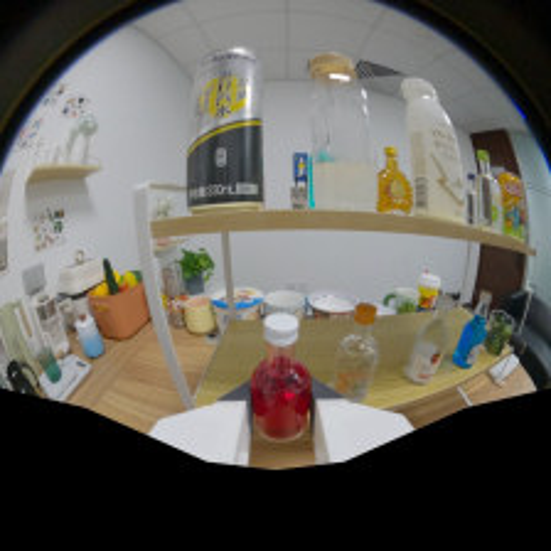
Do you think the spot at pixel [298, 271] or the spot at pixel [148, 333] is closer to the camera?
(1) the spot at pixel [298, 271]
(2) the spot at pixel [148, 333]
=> 2
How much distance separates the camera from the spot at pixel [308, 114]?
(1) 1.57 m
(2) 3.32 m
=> 1
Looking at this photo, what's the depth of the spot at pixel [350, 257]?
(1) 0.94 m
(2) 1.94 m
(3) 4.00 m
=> 2
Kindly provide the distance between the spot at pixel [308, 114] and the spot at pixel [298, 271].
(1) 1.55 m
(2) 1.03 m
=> 1
